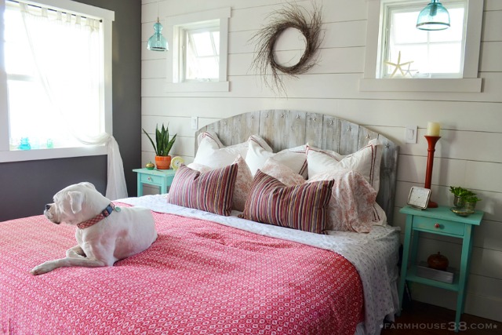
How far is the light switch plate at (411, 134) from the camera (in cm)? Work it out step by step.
Opposite edges: (411, 125), (410, 143)
True span: about 12.1 cm
Span in the image = sqrt((411 - 410)^2 + (143 - 125)^2) = 18 px
Focal length: about 410 px
Depth = focal length * true span / span in the image = 410 * 12.1 / 18 = 275.6 cm
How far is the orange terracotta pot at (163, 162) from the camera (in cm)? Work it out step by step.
Opposite edges: (154, 162), (170, 162)
True span: about 15.0 cm
Span in the image = 170 - 154 = 16 px
Depth = focal length * true span / span in the image = 410 * 15.0 / 16 = 384.4 cm
